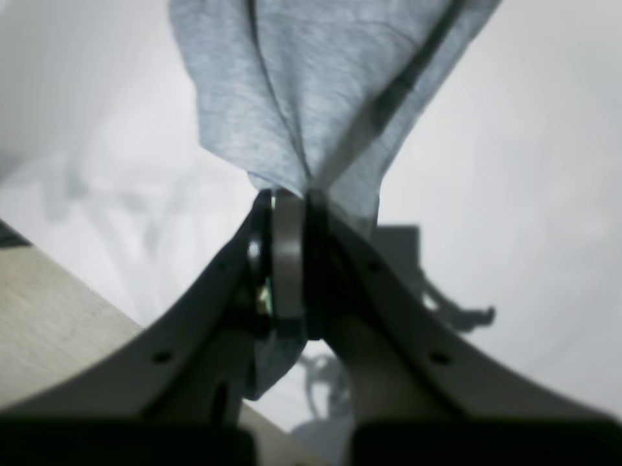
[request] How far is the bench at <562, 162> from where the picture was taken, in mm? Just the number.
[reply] 246
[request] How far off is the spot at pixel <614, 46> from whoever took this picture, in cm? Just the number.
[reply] 23.1
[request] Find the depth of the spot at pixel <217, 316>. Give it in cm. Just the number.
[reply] 6.9
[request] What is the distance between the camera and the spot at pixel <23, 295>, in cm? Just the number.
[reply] 93.0
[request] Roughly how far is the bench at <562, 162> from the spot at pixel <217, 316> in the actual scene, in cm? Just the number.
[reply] 26.5
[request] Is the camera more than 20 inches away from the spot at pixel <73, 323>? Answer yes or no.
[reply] Yes
